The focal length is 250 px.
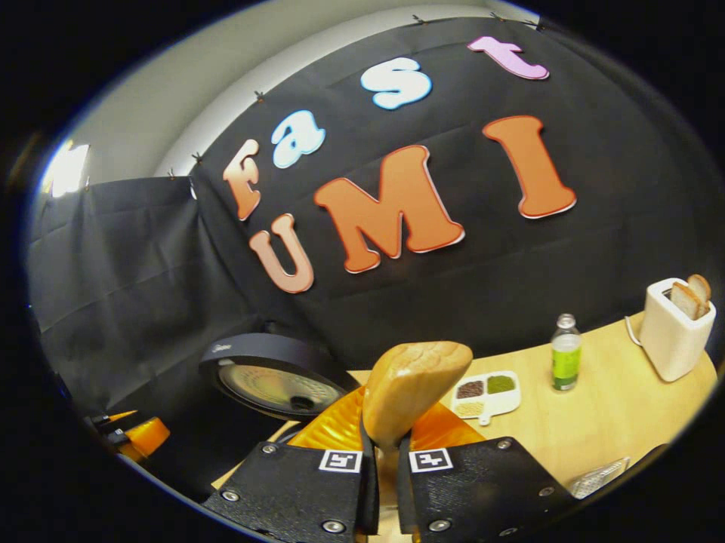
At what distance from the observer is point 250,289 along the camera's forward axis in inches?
41.54

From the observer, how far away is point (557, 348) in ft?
1.06

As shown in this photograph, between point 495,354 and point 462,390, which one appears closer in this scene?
point 462,390

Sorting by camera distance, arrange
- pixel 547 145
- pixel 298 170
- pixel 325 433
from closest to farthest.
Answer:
pixel 325 433, pixel 547 145, pixel 298 170

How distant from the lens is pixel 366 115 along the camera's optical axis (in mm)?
601

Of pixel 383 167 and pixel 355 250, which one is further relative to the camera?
pixel 355 250

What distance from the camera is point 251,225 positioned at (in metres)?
0.93

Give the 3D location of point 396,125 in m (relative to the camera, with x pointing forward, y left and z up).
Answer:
(0.575, -0.089, 0.480)

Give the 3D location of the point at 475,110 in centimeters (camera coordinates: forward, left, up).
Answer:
(46.7, -29.5, 50.8)

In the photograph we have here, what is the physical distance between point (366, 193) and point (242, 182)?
61.4cm

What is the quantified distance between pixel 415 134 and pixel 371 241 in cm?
38.4

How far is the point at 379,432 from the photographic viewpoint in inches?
3.18

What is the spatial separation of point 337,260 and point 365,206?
0.22 metres

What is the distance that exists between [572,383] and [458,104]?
0.83m

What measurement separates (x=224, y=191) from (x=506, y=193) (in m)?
1.15

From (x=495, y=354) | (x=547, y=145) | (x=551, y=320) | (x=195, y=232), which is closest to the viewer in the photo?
(x=547, y=145)

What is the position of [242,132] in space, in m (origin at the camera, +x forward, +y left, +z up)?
(0.831, 0.563, 0.720)

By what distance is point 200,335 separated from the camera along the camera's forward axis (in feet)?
2.81

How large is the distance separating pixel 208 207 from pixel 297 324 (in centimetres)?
86.0

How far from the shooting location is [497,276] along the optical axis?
1.896 ft

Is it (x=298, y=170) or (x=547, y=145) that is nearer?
(x=547, y=145)

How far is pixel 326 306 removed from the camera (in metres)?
0.87

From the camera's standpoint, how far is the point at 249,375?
301 millimetres
